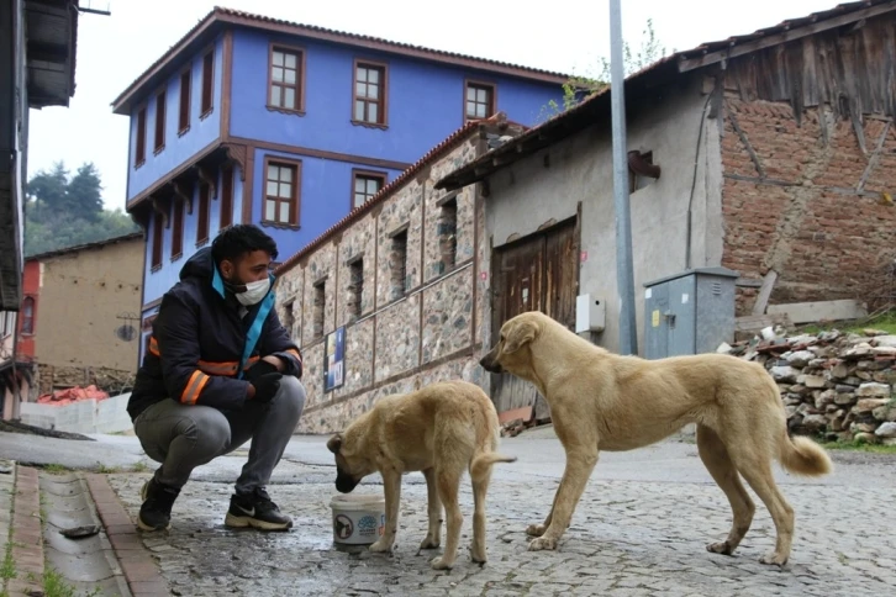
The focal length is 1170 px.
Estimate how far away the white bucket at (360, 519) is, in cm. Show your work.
Edges: (331, 519), (384, 519)
True size ~ 25.7 cm
Size in the image = 384 - 331 = 53 px
Distance from the camera = focal length * true size / size in the image = 1170 * 25.7 / 53 = 567.3 cm
